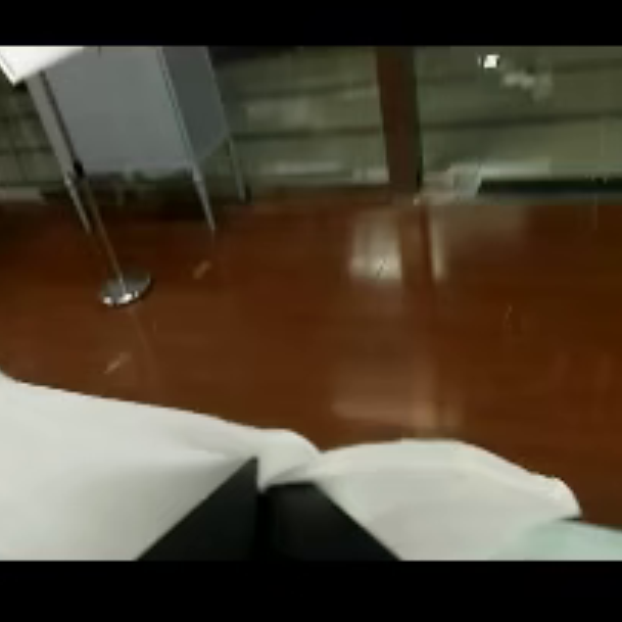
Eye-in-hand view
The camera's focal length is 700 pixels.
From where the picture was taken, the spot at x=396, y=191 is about one thousand five hundred eleven millimetres away.
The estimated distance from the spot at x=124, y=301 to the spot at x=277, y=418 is five hundred one millimetres.
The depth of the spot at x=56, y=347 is one thousand two hundred ninety-two millimetres.
